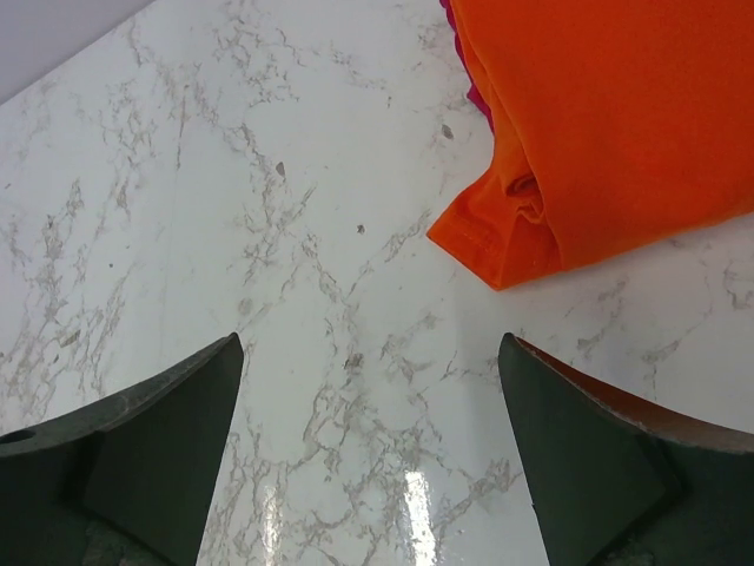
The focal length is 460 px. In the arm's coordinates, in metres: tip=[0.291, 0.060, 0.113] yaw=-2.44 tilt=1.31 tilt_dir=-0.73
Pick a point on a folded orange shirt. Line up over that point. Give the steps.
Folded orange shirt: at (613, 118)
Where the gripper would land: (460, 395)
Error right in the picture ≈ 0.088 m
Error up in the picture ≈ 0.089 m
Picture right, in the arm's axes = (cos(yaw), sin(yaw)) = (cos(-2.44), sin(-2.44)) = (-0.764, -0.645)
Picture up, in the arm's axes = (-sin(yaw), cos(yaw)) = (0.645, -0.764)
Move = error right × picture right + error up × picture up = 0.088 × (-0.764, -0.645) + 0.089 × (0.645, -0.764) = (-0.010, -0.125) m
Target = tip + move = (0.291, 0.060) + (-0.010, -0.125) = (0.281, -0.065) m
Length of the move = √((-0.010)² + (-0.125)²) = 0.125 m
Lined up already (within 0.02 m)? 0.125 ≥ 0.02, so no
